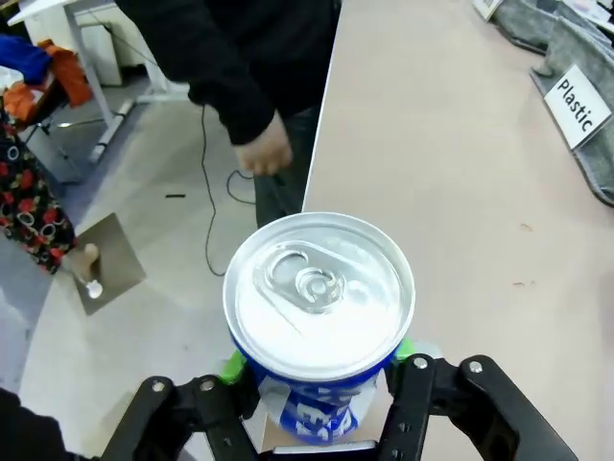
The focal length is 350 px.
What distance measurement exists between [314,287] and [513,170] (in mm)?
296

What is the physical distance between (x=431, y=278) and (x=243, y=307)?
17.5 cm

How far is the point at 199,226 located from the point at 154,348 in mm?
494

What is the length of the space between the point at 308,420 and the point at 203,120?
68.72 inches

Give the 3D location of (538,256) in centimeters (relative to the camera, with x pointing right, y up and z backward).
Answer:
(19.1, -1.7, -24.6)

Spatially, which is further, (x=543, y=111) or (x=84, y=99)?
(x=84, y=99)

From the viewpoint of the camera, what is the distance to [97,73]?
176.1 cm

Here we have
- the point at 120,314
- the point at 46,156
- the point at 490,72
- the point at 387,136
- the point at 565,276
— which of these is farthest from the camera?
the point at 46,156

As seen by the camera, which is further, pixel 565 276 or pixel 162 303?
pixel 162 303

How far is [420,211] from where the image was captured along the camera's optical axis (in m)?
0.268

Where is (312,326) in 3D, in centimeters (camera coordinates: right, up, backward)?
(0.1, -2.5, -9.3)

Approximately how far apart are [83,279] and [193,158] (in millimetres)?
724

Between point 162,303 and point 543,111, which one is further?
point 162,303

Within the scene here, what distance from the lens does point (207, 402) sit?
9.1cm

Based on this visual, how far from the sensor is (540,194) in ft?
0.933

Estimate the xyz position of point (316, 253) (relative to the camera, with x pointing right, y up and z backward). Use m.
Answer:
(0.002, -0.005, -0.104)

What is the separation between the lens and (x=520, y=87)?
1.297ft

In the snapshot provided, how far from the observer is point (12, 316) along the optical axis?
103.2 cm

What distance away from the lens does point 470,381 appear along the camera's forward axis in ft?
0.298

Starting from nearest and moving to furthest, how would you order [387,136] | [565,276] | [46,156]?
1. [565,276]
2. [387,136]
3. [46,156]

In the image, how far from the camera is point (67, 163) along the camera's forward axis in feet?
4.468

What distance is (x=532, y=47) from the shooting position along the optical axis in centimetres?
47.3

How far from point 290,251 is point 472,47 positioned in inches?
20.94
